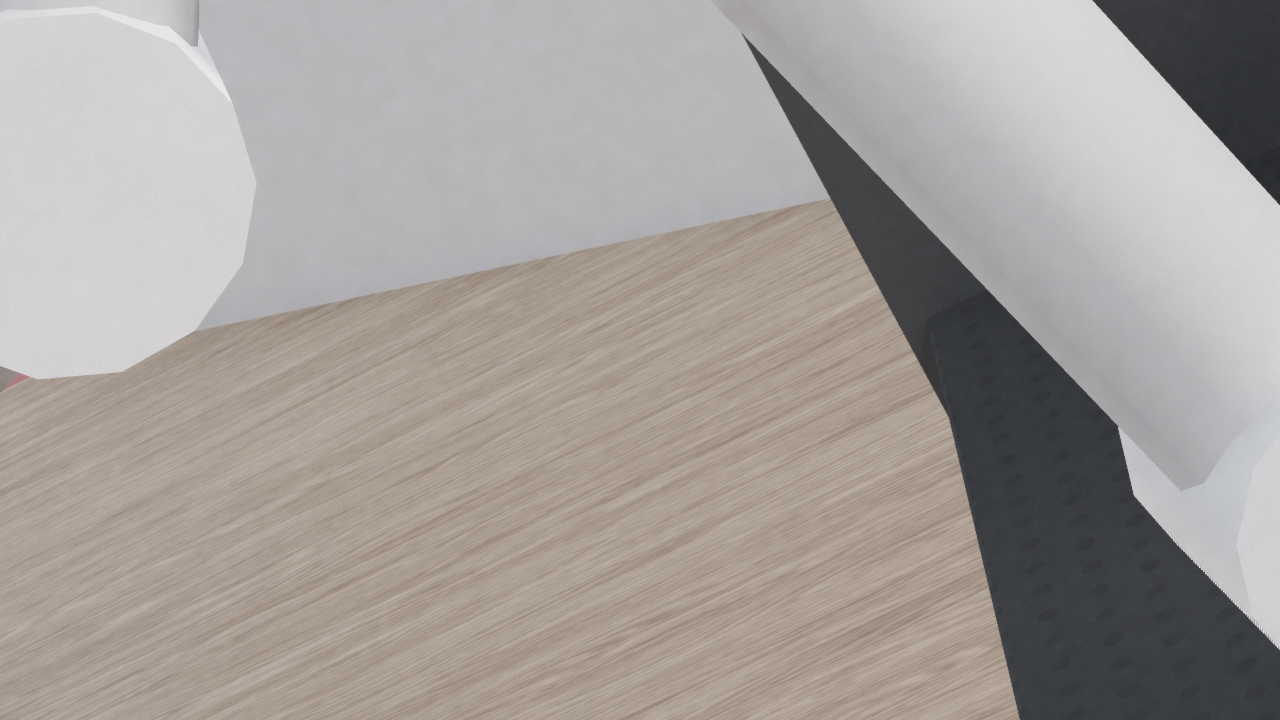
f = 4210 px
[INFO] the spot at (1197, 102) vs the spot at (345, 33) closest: the spot at (1197, 102)
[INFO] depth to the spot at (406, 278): 16.6 ft
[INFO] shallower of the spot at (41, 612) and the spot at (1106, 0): the spot at (1106, 0)
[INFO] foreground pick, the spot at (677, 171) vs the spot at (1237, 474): the spot at (1237, 474)
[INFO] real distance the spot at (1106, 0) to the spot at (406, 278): 11.4 ft
